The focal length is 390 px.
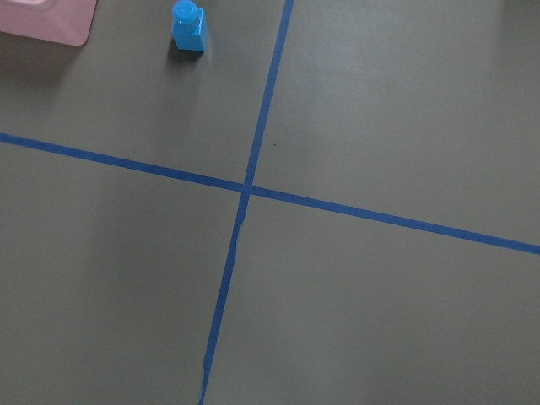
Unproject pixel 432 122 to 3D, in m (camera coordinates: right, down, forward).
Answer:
(0.188, -0.092, 0.456)

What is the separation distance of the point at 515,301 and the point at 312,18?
15.80 inches

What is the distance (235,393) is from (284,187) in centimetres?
23.0

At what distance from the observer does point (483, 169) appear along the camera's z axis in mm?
453

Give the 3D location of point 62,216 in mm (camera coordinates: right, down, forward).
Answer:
(-230, 17, 429)

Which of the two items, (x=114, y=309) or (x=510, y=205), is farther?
(x=510, y=205)

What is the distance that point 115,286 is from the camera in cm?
42.5

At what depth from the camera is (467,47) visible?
465mm

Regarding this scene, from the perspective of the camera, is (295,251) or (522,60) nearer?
(295,251)

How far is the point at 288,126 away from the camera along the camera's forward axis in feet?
1.471

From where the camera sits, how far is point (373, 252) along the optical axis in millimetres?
440

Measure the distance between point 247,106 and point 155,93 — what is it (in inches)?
4.17

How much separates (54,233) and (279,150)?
265 mm

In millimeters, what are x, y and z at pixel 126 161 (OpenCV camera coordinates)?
(-162, -44, 437)

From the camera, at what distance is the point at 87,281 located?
424 mm

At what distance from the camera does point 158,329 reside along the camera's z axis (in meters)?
0.423

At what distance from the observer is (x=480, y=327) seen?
0.438 meters

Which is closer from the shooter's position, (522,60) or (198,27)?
(198,27)

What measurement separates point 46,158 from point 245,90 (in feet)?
0.769

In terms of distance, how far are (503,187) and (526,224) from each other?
0.163 ft

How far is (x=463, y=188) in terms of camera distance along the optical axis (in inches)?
17.74
